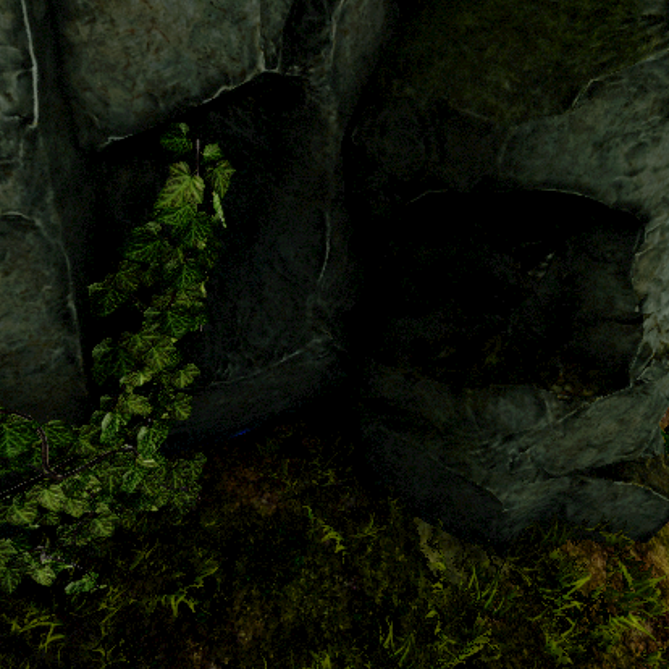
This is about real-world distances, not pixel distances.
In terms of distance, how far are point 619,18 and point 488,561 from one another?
3.86 metres

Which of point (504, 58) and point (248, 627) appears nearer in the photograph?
point (504, 58)

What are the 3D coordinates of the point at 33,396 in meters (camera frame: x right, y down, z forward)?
(-1.65, 0.35, 3.17)

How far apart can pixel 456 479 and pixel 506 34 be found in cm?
308

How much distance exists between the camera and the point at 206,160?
2.72 m

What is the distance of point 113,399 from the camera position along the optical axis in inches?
133

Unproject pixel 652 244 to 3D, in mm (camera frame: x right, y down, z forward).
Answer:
(2136, -601, 3206)

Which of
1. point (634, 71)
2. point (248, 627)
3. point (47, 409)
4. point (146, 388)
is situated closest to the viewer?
point (634, 71)

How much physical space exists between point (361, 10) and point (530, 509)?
3810 millimetres

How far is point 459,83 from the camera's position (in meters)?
2.79

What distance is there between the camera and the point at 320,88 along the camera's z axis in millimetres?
2918

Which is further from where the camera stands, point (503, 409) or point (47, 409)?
point (503, 409)

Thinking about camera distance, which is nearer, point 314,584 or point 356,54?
point 356,54

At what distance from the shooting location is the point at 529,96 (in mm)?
2614

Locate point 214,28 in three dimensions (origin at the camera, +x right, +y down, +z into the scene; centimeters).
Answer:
(-51, -137, 242)

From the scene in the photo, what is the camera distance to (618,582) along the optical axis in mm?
4428

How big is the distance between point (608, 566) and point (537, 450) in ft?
5.31

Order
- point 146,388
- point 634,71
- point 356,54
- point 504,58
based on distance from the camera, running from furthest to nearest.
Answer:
point 146,388, point 356,54, point 504,58, point 634,71

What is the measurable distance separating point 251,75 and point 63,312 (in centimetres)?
155

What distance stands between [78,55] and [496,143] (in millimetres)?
1995

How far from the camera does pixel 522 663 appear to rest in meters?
3.93

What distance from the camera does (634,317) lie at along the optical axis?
3392mm

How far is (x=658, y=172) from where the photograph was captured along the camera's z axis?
2908 mm
